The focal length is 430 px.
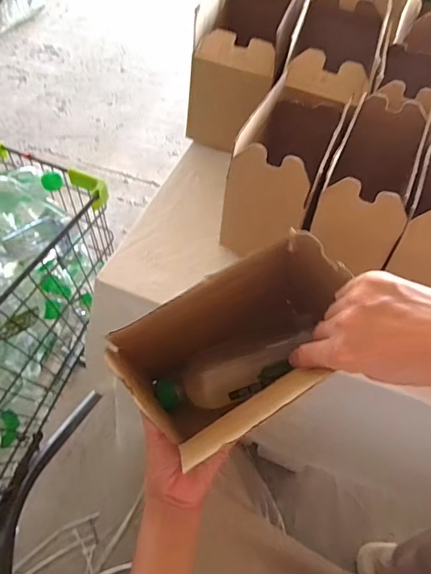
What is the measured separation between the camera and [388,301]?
0.976 ft

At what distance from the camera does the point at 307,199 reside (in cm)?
48.9

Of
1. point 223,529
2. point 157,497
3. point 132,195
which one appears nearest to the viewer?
point 157,497

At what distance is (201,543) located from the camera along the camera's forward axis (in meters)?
0.574

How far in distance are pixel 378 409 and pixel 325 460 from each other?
19.0 cm

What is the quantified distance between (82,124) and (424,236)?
1890mm

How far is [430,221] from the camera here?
1.526 feet

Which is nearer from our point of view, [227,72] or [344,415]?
[227,72]

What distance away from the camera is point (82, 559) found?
1055 mm

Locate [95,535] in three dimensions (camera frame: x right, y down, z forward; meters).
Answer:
(-0.294, 0.610, 1.099)

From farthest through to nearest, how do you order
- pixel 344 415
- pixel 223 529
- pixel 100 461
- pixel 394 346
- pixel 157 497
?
1. pixel 100 461
2. pixel 344 415
3. pixel 223 529
4. pixel 157 497
5. pixel 394 346

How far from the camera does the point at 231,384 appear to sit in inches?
20.48

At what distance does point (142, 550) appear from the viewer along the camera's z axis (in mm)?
440

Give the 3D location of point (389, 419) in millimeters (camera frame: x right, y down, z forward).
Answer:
(427, 323, 1050)

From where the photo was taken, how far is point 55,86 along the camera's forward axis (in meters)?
2.177

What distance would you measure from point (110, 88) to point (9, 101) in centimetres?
49.6

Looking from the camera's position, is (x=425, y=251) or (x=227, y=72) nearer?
(x=425, y=251)

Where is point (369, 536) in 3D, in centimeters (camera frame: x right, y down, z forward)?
(38.5, 62.3, 109.4)

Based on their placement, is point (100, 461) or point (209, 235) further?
point (100, 461)

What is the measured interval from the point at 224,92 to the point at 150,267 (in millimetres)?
299

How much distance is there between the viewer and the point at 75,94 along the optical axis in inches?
84.65

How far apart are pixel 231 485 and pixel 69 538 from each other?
26.30 inches

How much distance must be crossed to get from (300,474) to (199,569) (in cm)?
58.6
